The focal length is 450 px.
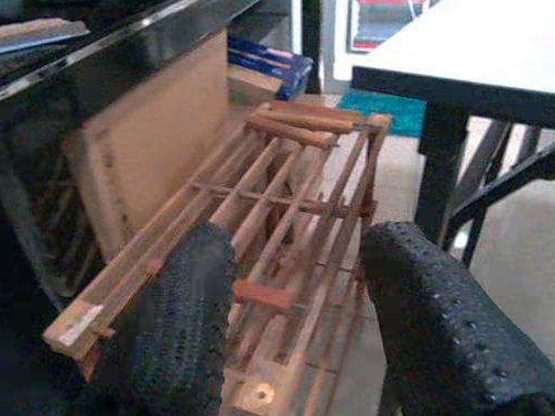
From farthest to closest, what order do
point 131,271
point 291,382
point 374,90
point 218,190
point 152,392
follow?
point 218,190
point 131,271
point 291,382
point 374,90
point 152,392

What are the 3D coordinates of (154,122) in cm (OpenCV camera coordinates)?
(-16.2, -11.2, 58.4)

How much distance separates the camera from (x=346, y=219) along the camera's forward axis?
21.02 inches

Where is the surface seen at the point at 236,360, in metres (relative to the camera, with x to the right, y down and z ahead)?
(-0.039, 0.143, 0.420)

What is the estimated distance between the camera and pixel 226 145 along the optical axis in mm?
668

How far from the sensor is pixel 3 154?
0.353 metres

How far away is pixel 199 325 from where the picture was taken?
68 mm

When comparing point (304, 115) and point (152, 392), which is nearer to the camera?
point (152, 392)

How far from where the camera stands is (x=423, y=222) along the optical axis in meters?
0.392

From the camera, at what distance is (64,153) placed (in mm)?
422

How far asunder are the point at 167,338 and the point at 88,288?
0.434 m

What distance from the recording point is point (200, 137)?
2.409 ft

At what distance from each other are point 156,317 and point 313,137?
592mm

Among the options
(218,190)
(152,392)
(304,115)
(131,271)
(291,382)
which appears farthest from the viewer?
(304,115)

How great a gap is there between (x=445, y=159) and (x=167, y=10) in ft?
1.270

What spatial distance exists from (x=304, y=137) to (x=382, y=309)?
1.873ft

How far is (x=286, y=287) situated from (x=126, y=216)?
0.757ft

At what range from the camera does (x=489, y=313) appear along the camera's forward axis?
6.7 cm

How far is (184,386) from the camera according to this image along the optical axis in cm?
6.0

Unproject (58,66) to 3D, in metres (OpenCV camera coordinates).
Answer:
(-0.196, -0.127, 0.393)

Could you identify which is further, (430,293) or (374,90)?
(374,90)

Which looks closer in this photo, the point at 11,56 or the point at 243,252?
the point at 11,56

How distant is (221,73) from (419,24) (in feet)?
1.528
